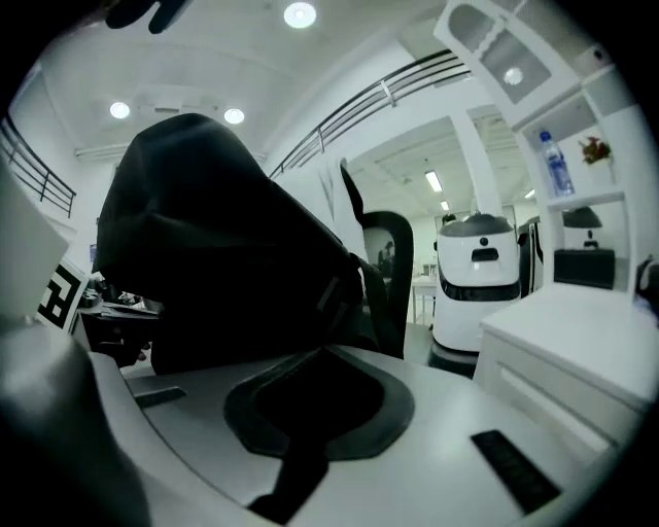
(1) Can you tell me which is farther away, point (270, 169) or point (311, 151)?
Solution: point (270, 169)
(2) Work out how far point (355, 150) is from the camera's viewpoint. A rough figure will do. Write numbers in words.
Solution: one hundred ninety-five centimetres
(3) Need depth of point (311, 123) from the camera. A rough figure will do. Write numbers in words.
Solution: two hundred fifty-five centimetres
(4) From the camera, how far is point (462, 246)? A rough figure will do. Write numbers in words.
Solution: seventy-three centimetres
